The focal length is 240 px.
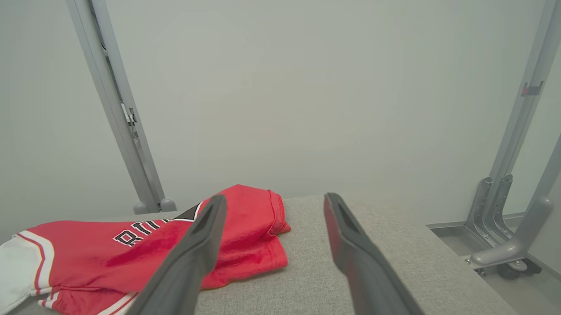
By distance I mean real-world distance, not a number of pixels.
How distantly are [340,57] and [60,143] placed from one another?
728 mm

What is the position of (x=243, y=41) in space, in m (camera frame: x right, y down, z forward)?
(-0.085, -0.257, 0.537)

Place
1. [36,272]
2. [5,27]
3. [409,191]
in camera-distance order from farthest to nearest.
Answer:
[409,191]
[5,27]
[36,272]

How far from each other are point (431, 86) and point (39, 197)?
3.579ft

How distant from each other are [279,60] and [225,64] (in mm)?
123

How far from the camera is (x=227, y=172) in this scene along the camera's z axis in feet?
2.177

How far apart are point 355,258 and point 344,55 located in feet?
1.874

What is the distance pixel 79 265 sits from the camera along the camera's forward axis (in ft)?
0.832

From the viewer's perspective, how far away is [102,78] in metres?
0.535

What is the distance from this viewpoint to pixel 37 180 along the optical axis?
61.1 cm

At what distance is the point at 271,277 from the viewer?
0.853ft

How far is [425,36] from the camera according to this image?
558mm

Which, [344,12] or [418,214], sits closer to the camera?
[344,12]

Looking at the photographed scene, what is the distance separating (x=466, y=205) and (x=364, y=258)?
2.958 feet

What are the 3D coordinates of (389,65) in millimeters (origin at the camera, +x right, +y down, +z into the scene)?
(254, -215, 580)

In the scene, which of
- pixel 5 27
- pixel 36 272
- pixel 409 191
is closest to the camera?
pixel 36 272

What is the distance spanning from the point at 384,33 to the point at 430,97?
20.3cm

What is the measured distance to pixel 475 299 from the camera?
23.7cm

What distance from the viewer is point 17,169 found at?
59.3 centimetres

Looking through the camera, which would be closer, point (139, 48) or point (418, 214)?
point (139, 48)

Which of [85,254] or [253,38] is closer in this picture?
[85,254]

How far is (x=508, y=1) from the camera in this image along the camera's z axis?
537 mm

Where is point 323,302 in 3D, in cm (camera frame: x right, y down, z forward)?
(4.0, 14.1, 23.1)
